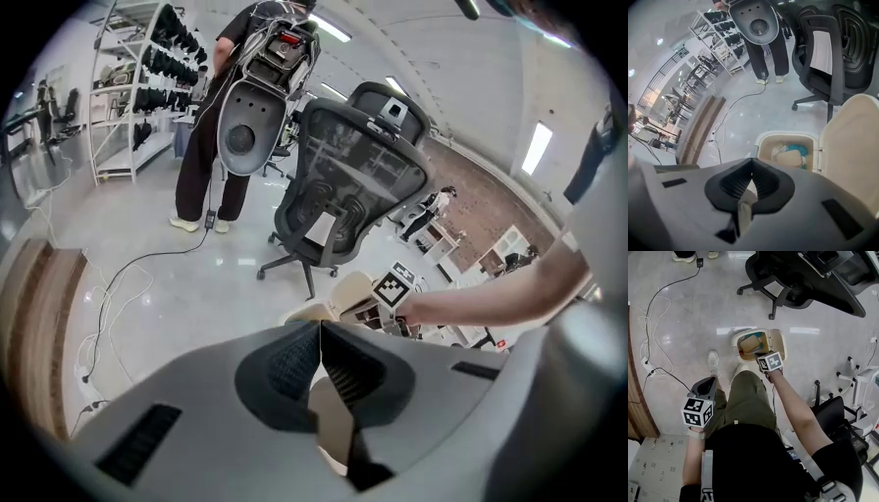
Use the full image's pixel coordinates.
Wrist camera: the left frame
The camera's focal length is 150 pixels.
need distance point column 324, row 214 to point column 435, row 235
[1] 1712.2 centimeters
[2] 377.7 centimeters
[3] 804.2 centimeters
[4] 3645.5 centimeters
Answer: [2]
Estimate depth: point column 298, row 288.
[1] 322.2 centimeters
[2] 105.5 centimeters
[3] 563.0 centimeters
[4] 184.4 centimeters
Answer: [2]
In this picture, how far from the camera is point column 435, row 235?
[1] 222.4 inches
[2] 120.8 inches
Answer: [2]
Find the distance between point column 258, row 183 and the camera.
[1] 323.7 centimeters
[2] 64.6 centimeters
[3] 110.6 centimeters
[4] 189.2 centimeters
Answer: [4]
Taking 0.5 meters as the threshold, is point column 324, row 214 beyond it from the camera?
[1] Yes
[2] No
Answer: [1]
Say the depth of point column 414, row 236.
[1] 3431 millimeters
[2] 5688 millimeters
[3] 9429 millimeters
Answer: [1]
